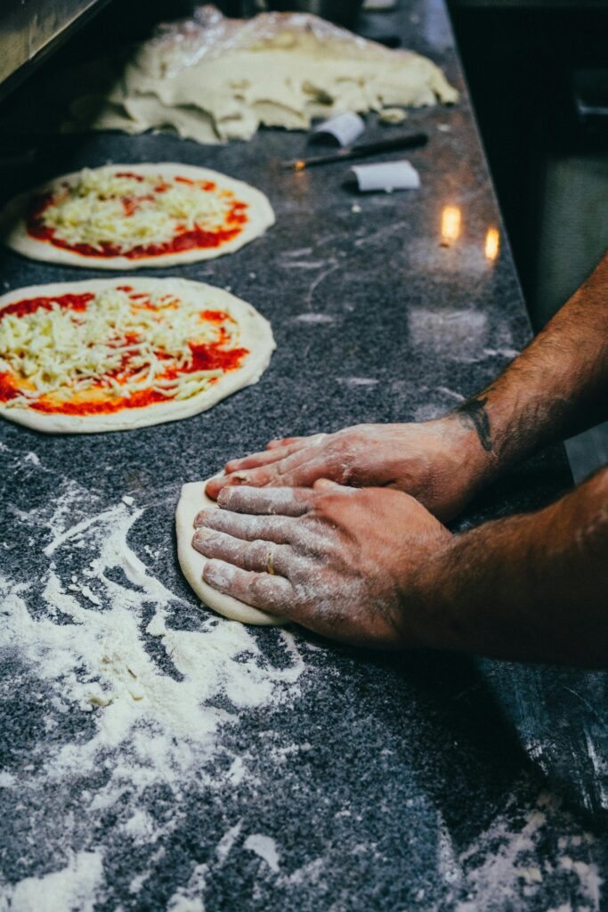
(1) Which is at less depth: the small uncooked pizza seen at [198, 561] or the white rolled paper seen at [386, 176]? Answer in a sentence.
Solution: It's the small uncooked pizza.
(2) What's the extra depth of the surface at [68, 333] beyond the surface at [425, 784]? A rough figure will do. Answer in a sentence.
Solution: That's about 38 centimetres.
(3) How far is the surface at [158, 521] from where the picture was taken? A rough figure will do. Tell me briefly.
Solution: About 106 centimetres.
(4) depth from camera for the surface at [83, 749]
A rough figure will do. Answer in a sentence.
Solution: That's 88 centimetres.
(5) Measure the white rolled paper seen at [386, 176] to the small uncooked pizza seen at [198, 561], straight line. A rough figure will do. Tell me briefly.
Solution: Close to 79 centimetres.
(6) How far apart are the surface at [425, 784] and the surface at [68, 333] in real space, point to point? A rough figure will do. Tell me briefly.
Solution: Around 60 centimetres, point to point.
